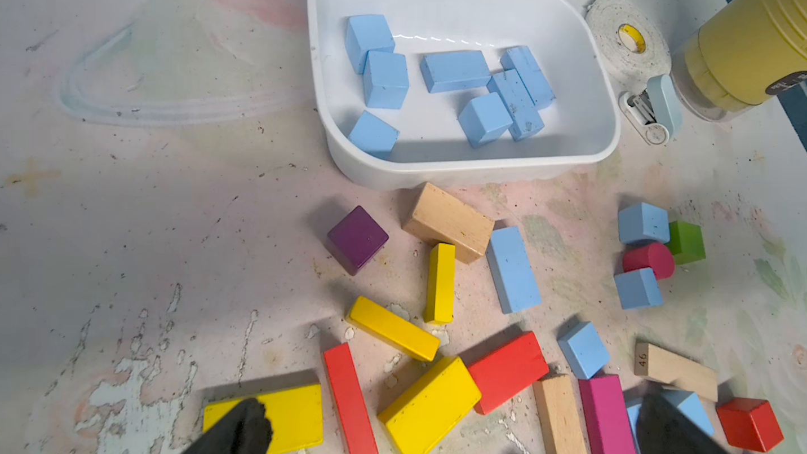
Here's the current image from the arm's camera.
Which way across the photo must the purple cube seen at (355, 237) be dragged so that it reaches the blue block seen at (588, 357)? Answer right or left.
right
Quick one: in the image, is the blue block seen at (588, 357) right of the white tray seen at (445, 9) or left of it?
right
To get to the blue block seen at (588, 357), must the wooden block seen at (441, 219) move right or left in the picture?
right
Is the wooden block seen at (441, 219) slimmer than 8 centimeters? Return a boolean.
true
Which way does the white tray seen at (445, 9) have to go in the picture to reach the blue block seen at (588, 357)? Up or down?
down
